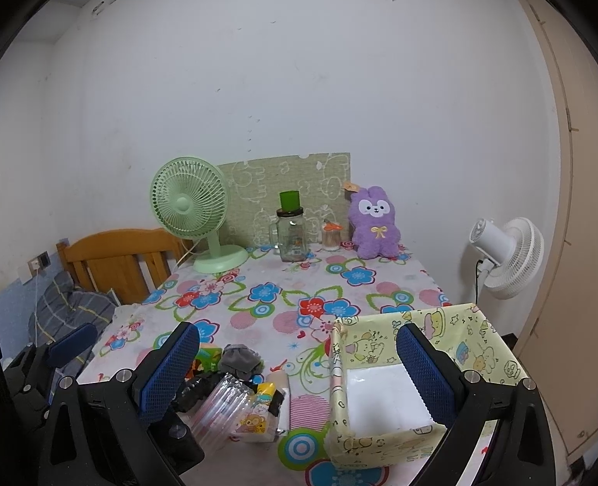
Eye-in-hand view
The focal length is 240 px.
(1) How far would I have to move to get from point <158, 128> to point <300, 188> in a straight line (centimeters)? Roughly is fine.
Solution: 56 cm
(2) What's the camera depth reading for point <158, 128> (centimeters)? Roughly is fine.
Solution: 66 cm
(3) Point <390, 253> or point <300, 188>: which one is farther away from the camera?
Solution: Point <300, 188>
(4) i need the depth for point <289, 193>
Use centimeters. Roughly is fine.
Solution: 61 cm
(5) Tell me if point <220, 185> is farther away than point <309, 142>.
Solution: No
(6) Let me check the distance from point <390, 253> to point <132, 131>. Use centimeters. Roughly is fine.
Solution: 98 cm
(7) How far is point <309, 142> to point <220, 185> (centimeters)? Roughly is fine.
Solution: 31 cm
